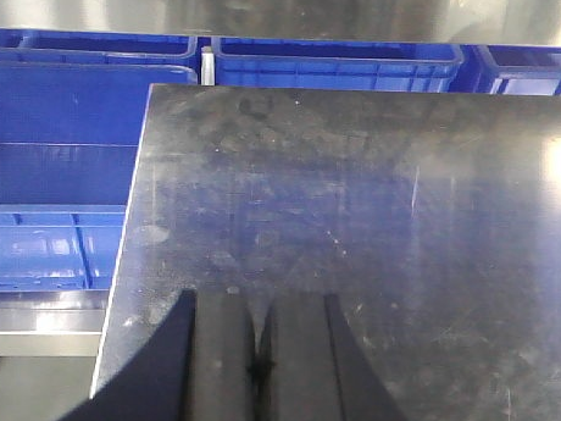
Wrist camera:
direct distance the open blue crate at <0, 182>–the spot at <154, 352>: 980 millimeters
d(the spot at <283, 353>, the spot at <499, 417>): 244 millimeters
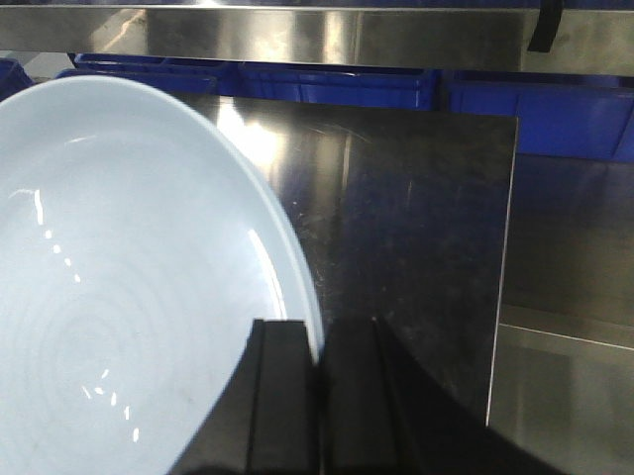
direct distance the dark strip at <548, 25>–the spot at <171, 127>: 354 millimeters
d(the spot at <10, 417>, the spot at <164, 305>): 62 millimeters
